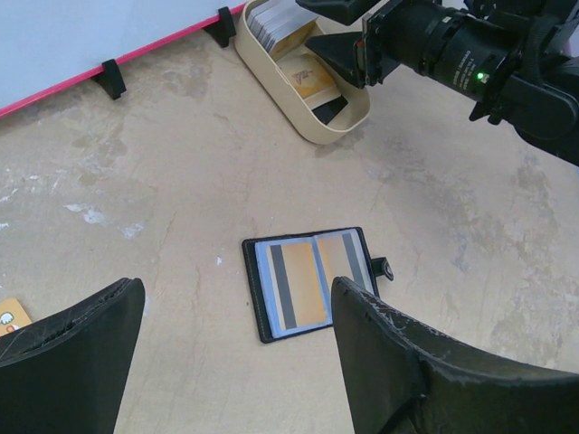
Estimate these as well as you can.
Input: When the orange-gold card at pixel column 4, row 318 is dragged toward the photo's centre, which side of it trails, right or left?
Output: Left
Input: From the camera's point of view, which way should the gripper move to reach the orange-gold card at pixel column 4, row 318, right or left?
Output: Left
